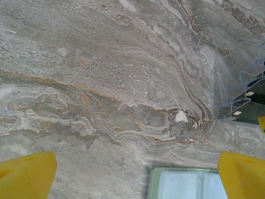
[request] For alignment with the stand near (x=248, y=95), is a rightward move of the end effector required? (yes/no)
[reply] yes
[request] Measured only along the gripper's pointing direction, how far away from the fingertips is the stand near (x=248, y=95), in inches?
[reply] 5.3 in
